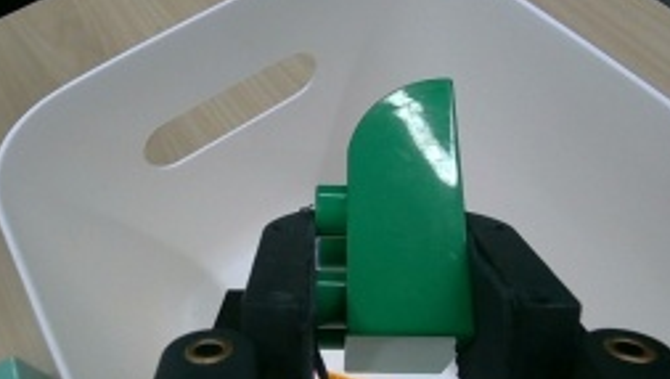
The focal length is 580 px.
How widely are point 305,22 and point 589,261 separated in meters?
0.153

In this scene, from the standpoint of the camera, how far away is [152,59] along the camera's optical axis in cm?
20.3

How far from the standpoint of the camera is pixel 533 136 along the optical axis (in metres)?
0.230

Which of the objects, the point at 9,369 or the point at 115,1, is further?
the point at 115,1

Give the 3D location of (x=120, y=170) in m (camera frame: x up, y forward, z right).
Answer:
(0.007, 0.226, -0.084)

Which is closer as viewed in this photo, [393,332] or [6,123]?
[393,332]

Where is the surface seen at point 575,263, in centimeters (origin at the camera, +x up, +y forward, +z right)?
(-3.2, 24.7, 10.4)

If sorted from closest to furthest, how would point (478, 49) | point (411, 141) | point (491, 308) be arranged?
point (491, 308)
point (411, 141)
point (478, 49)

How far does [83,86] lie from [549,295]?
0.170 metres

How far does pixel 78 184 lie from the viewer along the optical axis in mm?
211

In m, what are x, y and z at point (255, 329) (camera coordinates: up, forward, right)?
(-0.018, 0.072, -0.010)

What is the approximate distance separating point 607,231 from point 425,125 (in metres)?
0.151

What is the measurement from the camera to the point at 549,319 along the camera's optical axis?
7.1 centimetres

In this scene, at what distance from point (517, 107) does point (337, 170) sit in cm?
11.9

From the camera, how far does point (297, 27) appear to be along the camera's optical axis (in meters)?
0.234

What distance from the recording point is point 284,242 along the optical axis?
0.091 metres

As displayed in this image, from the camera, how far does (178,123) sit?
0.375 meters

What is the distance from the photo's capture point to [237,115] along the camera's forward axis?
376 mm

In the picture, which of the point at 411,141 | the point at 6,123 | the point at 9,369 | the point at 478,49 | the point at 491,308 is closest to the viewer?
the point at 491,308

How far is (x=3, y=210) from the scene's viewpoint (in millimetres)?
166

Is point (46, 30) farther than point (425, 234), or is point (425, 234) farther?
point (46, 30)

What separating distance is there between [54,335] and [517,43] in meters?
0.177

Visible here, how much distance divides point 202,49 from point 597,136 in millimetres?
144
